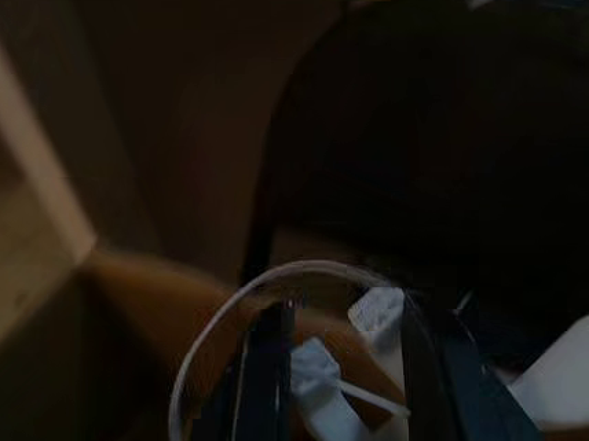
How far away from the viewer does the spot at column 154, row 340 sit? 39.4 cm
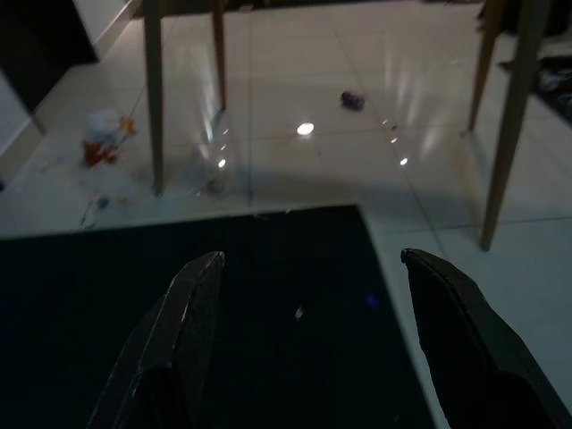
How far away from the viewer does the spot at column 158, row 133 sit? 101.8 cm
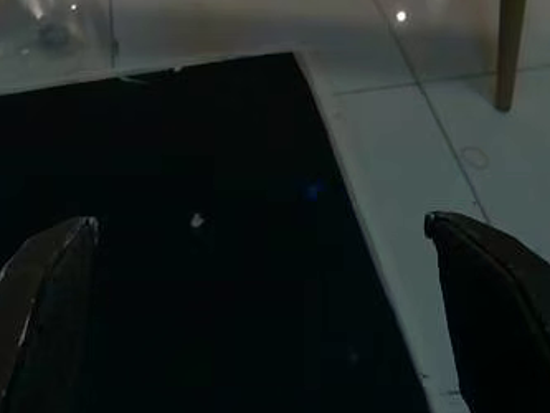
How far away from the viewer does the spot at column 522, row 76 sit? 114.6 cm
